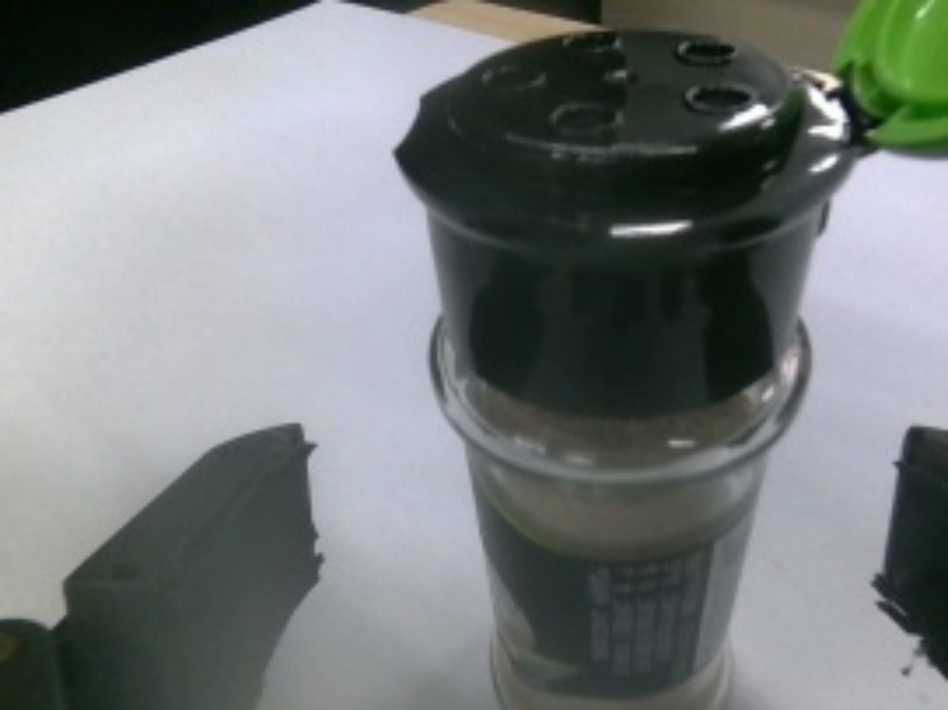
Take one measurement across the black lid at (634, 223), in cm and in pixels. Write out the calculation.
Actual span ≈ 3.3 cm
Endpoints: (432, 223), (816, 223)
Span in pixels = 816 − 432 = 384 px
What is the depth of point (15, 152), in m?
0.332
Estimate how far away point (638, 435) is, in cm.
7.1
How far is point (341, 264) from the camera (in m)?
0.246
